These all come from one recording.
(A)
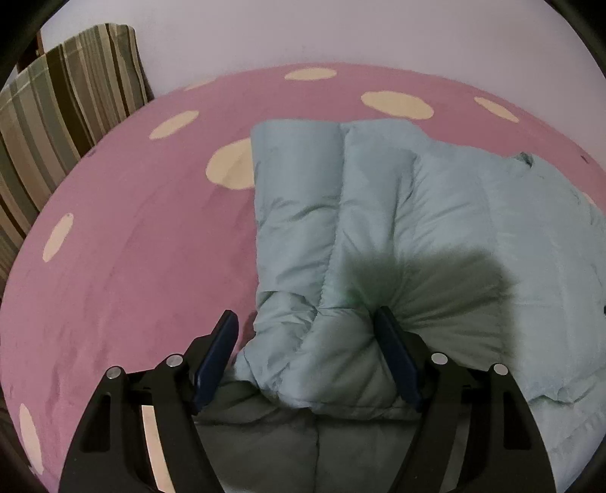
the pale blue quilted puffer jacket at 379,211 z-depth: 12.1 centimeters
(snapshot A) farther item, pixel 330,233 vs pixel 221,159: Pixel 221,159
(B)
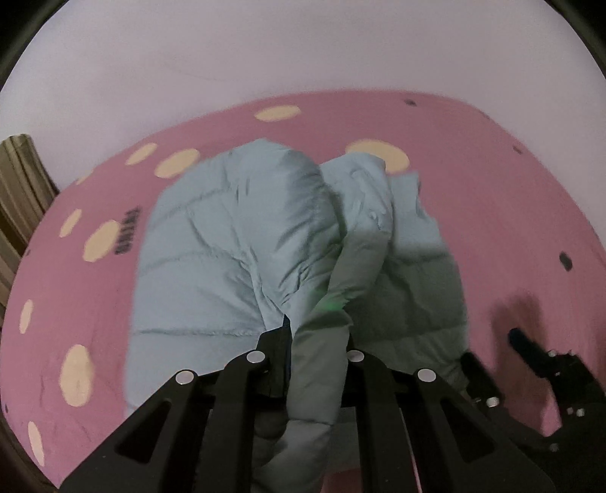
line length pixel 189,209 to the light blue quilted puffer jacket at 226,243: 8.1 centimeters
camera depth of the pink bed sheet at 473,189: 30.0 centimeters
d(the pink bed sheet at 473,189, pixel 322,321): 36.4 centimeters
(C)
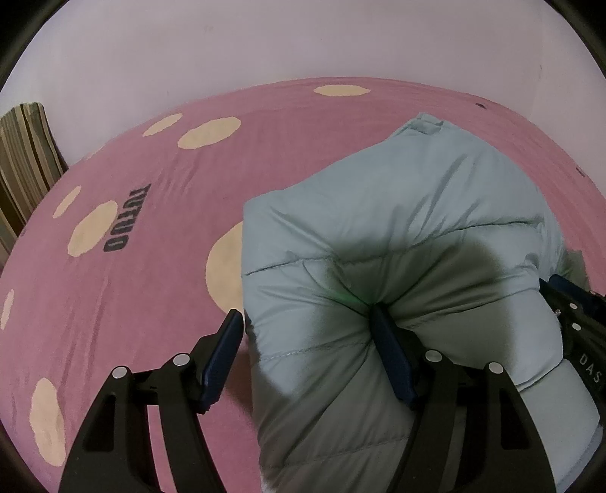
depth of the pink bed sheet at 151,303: 13.9 centimeters
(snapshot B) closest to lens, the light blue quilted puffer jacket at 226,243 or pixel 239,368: Pixel 239,368
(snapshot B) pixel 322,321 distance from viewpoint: 9.7 centimeters
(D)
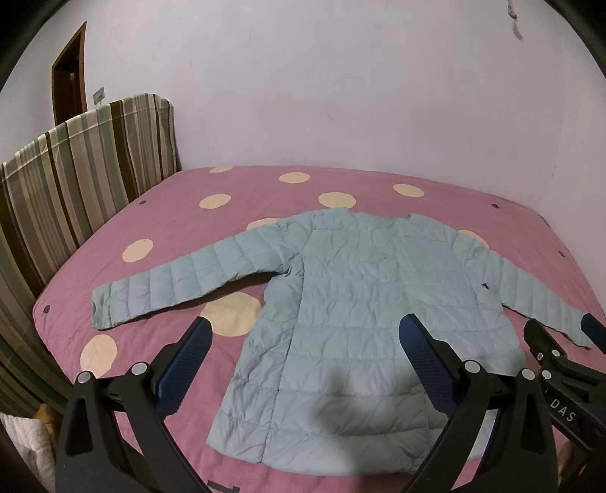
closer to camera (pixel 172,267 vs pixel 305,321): Pixel 305,321
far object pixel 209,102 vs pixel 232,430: Pixel 209,102
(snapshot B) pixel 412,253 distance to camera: 23.1 centimeters
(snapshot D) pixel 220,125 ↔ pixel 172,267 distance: 72.7 centimeters
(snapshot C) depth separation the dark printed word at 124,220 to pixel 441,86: 24.7 centimeters
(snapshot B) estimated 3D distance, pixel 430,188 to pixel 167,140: 63.8 centimeters
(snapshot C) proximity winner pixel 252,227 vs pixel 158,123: Pixel 252,227
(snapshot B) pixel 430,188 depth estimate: 30.3 centimeters
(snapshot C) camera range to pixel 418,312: 9.9 centimeters
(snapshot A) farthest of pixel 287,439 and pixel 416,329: Pixel 416,329
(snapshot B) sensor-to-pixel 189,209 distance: 25.4 centimeters
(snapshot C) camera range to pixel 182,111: 43.3 centimeters
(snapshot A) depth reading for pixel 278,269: 11.2 centimeters
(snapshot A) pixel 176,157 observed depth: 25.2 centimeters
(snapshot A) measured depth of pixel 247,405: 8.7 centimeters
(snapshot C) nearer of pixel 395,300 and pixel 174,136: Pixel 395,300
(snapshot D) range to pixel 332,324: 31.7 centimeters
